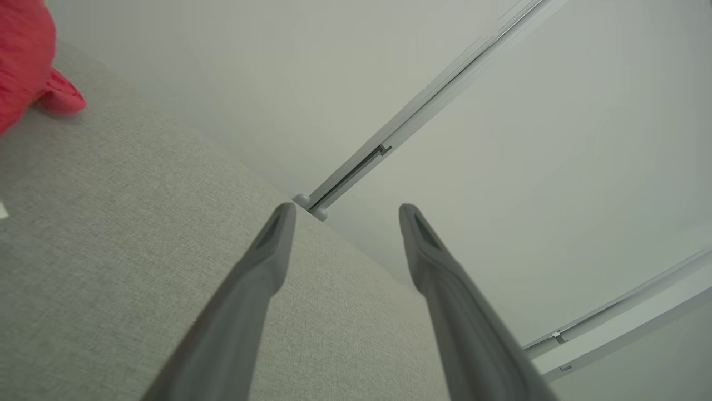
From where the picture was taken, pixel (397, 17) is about 56.9 cm away.
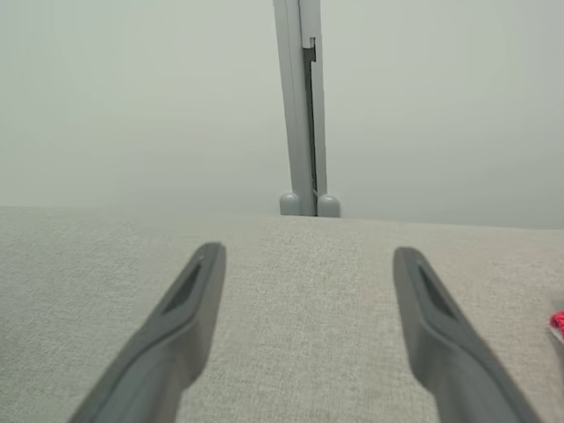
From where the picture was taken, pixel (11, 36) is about 78.2 cm away.
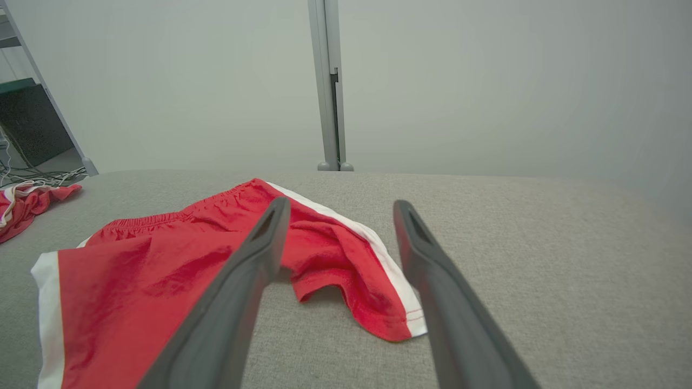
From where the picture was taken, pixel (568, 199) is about 35.8 cm away.
